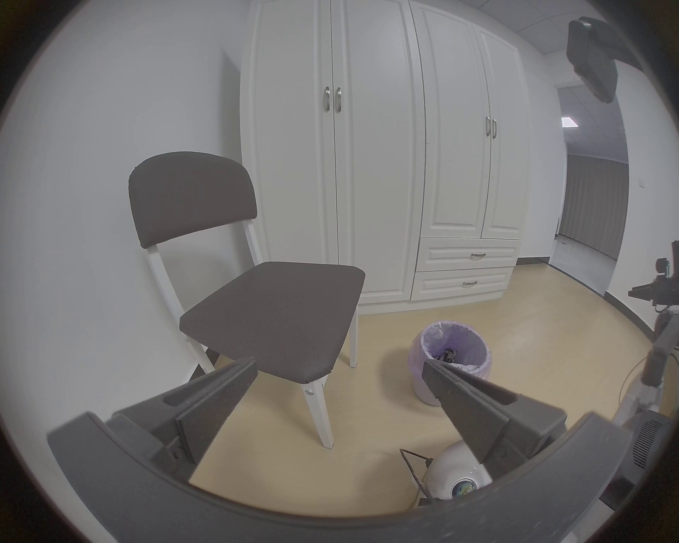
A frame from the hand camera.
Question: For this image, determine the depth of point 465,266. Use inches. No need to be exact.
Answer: Roughly 36 inches.

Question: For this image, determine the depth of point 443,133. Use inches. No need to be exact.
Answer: Roughly 25 inches.

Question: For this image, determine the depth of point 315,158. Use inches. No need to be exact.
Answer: Roughly 27 inches.

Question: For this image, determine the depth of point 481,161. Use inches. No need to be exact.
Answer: Roughly 27 inches.

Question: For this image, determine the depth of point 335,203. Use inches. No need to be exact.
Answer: Roughly 30 inches.

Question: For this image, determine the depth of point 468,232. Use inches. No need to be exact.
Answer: Roughly 33 inches.

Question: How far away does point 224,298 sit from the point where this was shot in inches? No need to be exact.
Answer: Roughly 16 inches.

